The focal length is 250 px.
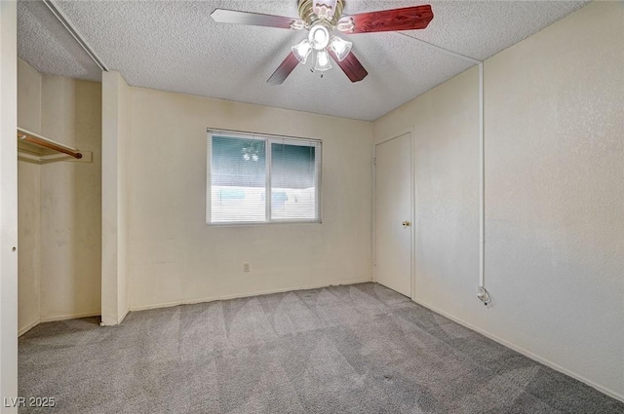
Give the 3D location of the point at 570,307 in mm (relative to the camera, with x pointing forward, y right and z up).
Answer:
(1730, 1775, -689)

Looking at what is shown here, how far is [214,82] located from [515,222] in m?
3.08

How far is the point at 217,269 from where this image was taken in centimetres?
307

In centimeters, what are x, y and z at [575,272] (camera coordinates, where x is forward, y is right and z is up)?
(171, 179, -44)

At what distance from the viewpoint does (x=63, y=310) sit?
2.59 m

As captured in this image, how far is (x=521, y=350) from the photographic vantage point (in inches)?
78.5

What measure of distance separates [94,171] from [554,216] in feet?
13.6

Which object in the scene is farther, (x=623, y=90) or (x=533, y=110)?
(x=533, y=110)

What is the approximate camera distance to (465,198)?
2.45 m

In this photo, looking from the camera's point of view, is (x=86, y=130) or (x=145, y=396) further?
(x=86, y=130)

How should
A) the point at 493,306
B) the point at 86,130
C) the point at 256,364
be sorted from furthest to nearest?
the point at 86,130 > the point at 493,306 > the point at 256,364

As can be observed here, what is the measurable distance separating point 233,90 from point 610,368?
3.78 meters

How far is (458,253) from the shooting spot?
8.29 ft

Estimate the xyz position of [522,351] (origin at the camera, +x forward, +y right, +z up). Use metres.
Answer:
(1.99, 1.65, -1.14)

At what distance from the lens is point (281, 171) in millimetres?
3408

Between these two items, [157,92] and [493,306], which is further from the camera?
[157,92]

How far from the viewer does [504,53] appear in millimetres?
2107

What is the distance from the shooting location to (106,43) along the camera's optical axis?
2012mm

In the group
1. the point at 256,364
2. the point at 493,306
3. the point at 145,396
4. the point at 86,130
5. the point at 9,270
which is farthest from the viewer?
the point at 86,130

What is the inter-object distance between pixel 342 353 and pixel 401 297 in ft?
4.76

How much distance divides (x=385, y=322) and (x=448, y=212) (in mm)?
1300

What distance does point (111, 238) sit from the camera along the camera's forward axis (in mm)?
2451

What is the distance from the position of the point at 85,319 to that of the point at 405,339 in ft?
10.3
